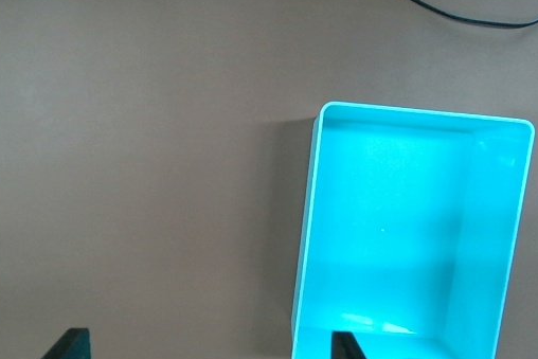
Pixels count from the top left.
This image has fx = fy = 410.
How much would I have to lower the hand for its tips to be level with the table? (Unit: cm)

Roughly 40.1 centimetres.

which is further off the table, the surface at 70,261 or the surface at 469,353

The surface at 469,353.

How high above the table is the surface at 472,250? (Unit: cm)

Roughly 3.3 centimetres.

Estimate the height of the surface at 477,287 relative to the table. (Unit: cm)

Roughly 6.0 centimetres.

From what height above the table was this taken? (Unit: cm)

Roughly 55.6 centimetres.

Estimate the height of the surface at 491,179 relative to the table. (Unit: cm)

Roughly 4.8 centimetres.

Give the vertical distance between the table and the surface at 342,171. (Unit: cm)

Roughly 0.0 centimetres.

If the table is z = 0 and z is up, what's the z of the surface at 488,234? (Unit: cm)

Roughly 5.9 centimetres.

